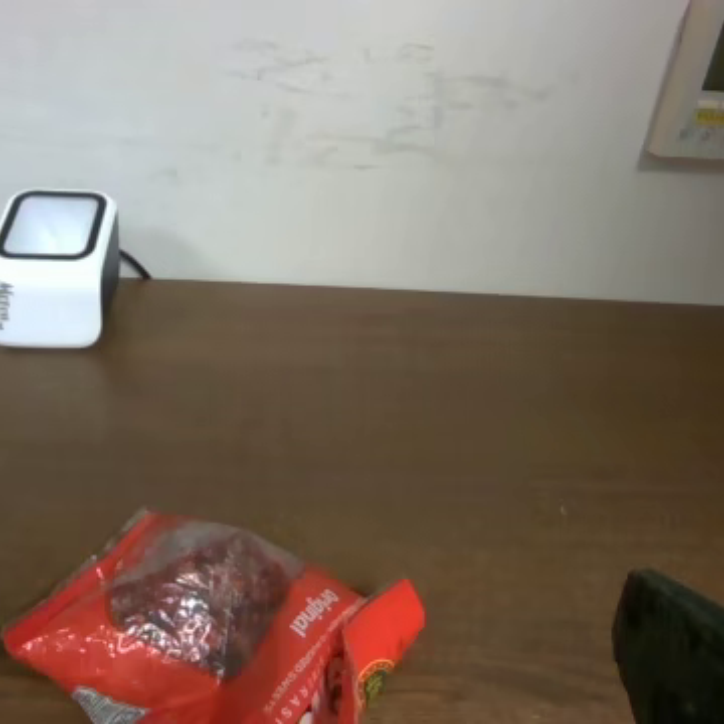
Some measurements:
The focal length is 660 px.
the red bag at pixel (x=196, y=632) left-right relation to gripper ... left
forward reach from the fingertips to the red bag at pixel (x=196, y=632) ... 0.110 metres
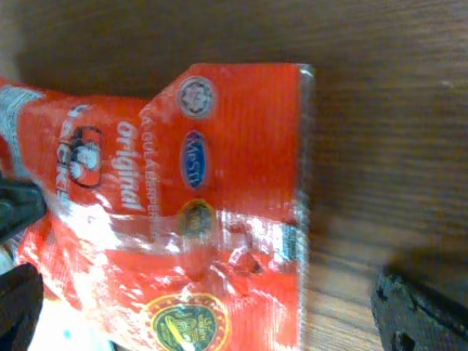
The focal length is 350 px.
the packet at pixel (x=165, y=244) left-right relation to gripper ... left
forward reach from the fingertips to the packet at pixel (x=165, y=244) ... 0.011 metres
